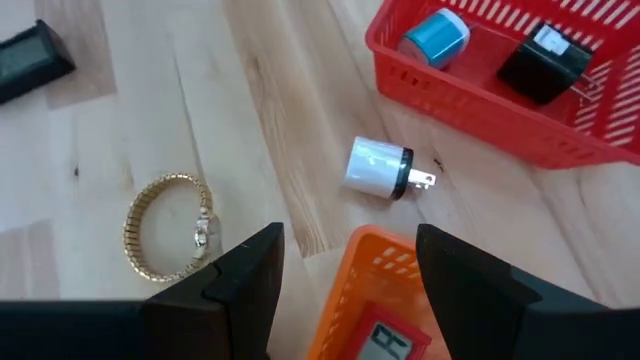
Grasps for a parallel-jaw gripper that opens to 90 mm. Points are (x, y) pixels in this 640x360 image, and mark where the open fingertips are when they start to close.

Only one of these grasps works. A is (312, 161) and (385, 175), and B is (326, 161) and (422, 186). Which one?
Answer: B

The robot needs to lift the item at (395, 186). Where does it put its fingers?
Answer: [[329, 163], [418, 188]]

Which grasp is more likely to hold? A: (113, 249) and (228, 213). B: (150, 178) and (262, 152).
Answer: A

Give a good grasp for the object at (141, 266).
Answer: [[139, 297], [198, 161]]

